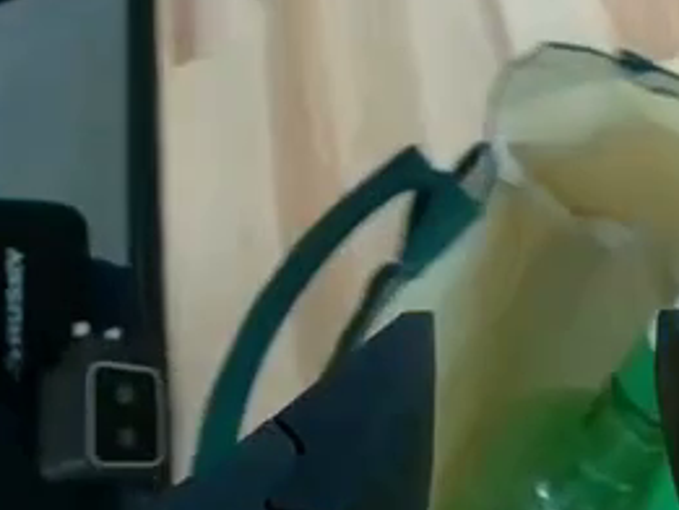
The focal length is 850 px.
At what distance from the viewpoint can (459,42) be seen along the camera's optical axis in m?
0.398

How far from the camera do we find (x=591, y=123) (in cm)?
22.4

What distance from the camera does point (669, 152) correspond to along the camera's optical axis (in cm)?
21.3

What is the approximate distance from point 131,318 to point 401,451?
0.354m

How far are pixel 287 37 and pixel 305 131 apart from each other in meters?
0.056

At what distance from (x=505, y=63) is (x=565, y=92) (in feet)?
0.555

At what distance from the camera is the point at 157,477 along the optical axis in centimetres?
39.6

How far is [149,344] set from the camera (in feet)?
1.359

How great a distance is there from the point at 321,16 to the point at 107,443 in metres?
0.225

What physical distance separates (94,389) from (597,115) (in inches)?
9.56

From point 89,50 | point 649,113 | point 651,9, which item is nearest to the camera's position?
point 649,113

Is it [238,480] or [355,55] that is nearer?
[238,480]

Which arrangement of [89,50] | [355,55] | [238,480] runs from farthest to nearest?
[89,50] → [355,55] → [238,480]

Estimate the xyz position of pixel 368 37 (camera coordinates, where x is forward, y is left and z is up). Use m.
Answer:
(0.419, -0.015, 0.108)

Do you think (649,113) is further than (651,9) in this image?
No

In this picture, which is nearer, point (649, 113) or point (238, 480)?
point (238, 480)

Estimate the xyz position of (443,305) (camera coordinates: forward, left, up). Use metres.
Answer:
(0.225, -0.028, -0.013)

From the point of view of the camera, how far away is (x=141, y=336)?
1.363 feet

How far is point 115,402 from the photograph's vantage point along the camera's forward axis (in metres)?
0.378

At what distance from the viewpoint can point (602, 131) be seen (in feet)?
0.735

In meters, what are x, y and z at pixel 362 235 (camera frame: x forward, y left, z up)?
(0.391, -0.012, 0.009)

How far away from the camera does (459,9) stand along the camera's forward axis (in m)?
0.403

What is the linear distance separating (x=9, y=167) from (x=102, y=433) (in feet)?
4.637
